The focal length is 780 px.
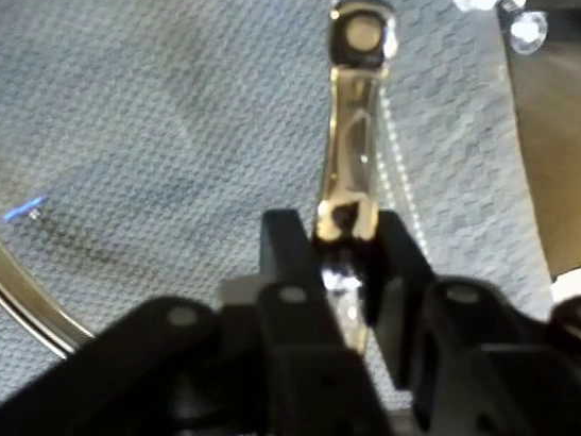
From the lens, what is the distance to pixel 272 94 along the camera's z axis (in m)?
0.33

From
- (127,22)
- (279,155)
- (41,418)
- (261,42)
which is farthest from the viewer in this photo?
(279,155)

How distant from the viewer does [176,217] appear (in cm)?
33.6

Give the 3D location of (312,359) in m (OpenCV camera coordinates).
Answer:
(0.003, 0.019, 0.104)

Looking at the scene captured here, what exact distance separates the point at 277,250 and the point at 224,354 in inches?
1.42

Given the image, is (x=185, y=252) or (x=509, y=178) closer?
(x=185, y=252)

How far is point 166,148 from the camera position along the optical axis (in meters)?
0.32

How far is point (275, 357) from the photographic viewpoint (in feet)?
0.35

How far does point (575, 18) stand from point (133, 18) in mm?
197

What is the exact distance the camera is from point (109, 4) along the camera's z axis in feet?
0.94

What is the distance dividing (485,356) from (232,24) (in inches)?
8.92

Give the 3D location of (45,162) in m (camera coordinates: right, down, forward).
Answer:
(-0.100, -0.023, 0.307)

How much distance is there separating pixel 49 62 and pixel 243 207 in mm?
105

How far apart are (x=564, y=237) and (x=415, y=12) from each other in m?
0.15

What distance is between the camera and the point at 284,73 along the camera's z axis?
32.3 centimetres

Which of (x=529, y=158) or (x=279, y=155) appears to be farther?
(x=529, y=158)

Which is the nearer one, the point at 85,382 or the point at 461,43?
the point at 85,382

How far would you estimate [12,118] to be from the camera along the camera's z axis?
296 mm

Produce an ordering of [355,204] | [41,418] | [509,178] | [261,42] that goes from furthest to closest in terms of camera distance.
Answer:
[509,178] → [261,42] → [355,204] → [41,418]

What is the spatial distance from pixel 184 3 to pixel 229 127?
0.06 meters

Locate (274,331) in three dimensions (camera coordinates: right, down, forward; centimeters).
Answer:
(-0.3, 1.7, 11.8)

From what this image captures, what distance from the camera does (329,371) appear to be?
10.2 cm

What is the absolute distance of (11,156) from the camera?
0.30m
